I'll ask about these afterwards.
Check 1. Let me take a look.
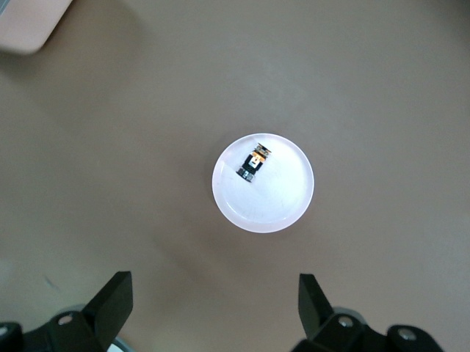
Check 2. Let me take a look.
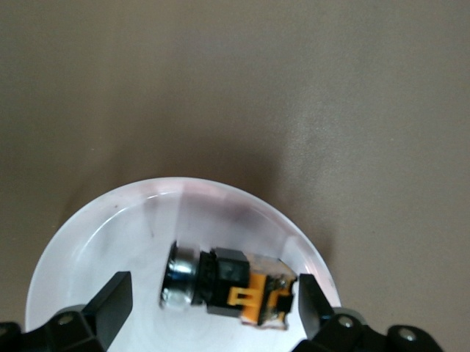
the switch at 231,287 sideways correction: right: 0.008 m
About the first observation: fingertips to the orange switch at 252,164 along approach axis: 0.348 m
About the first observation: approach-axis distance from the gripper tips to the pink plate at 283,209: 0.371 m
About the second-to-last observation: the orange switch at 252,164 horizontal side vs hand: right
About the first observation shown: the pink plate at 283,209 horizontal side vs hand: right
